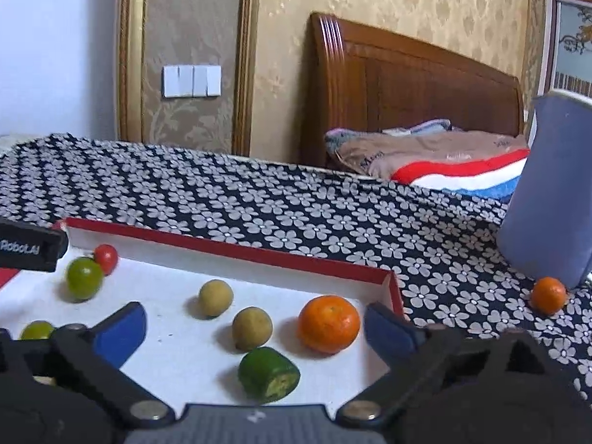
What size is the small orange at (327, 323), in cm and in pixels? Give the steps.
Actual size ≈ 4.2 cm
Edge pixels: (315, 350), (341, 297)
Size in pixels = sqrt((341 - 315)^2 + (350 - 297)^2) = 59 px
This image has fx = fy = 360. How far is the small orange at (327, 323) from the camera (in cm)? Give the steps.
Depth = focal length * actual size / size in pixels = 360 * 4.2 / 59 = 25.6 cm
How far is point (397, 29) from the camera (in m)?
1.310
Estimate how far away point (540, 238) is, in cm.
34.1
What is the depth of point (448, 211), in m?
0.497
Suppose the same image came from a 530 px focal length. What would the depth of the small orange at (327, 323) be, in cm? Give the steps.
Depth = focal length * actual size / size in pixels = 530 * 4.2 / 59 = 37.7 cm
